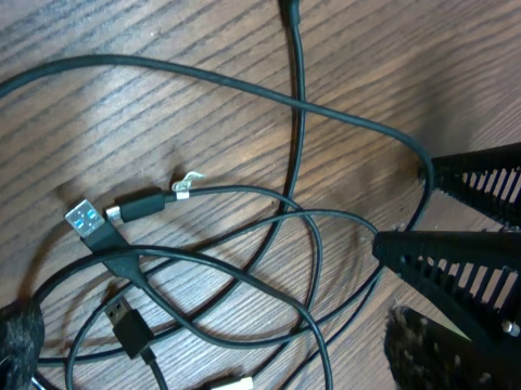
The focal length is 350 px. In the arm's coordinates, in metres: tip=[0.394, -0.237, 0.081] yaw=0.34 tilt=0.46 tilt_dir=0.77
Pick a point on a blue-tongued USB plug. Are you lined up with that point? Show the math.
Blue-tongued USB plug: pixel (86, 222)
Spot straight below the gripper: (143, 220)
Gap right in the picture ≈ -0.027 m
Gap up in the picture ≈ 0.007 m
Picture right, in the arm's axes = (cos(yaw), sin(yaw)) = (cos(0.34), sin(0.34)) = (0.943, 0.333)
Picture up, in the arm's axes = (-sin(yaw), cos(yaw)) = (-0.333, 0.943)
Move = gap right × picture right + gap up × picture up = -0.027 × (0.943, 0.333) + 0.007 × (-0.333, 0.943) = (-0.028, -0.002) m
Goal = tip + move = (0.394, -0.237) + (-0.028, -0.002) = (0.366, -0.239) m
Length of the move = √((-0.028)² + (-0.002)²) = 0.028 m
Lined up (within 0.02 m)? 0.028 ≥ 0.02, so no
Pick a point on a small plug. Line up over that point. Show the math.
Small plug: pixel (142, 205)
Spot straight below the gripper: (143, 220)
Gap right in the picture ≈ -0.001 m
Gap up in the picture ≈ 0.011 m
Picture right, in the arm's axes = (cos(yaw), sin(yaw)) = (cos(0.34), sin(0.34)) = (0.943, 0.333)
Picture up, in the arm's axes = (-sin(yaw), cos(yaw)) = (-0.333, 0.943)
Move = gap right × picture right + gap up × picture up = -0.001 × (0.943, 0.333) + 0.011 × (-0.333, 0.943) = (-0.005, 0.010) m
Goal = tip + move = (0.394, -0.237) + (-0.005, 0.010) = (0.389, -0.227) m
Length of the move = √((-0.005)² + 0.010²) = 0.011 m
Lined up before moving (within 0.02 m)? 0.011 < 0.02, so yes
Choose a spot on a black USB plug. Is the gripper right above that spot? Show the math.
Black USB plug: pixel (126, 323)
Spot straight below the gripper: (143, 220)
Gap right in the picture ≈ -0.014 m
Gap up in the picture ≈ -0.045 m
Picture right, in the arm's axes = (cos(yaw), sin(yaw)) = (cos(0.34), sin(0.34)) = (0.943, 0.333)
Picture up, in the arm's axes = (-sin(yaw), cos(yaw)) = (-0.333, 0.943)
Move = gap right × picture right + gap up × picture up = -0.014 × (0.943, 0.333) + (-0.045) × (-0.333, 0.943) = (0.002, -0.047) m
Goal = tip + move = (0.394, -0.237) + (0.002, -0.047) = (0.396, -0.284) m
Length of the move = √(0.002² + (-0.047)²) = 0.047 m
Lined up (within 0.02 m)? 0.047 ≥ 0.02, so no
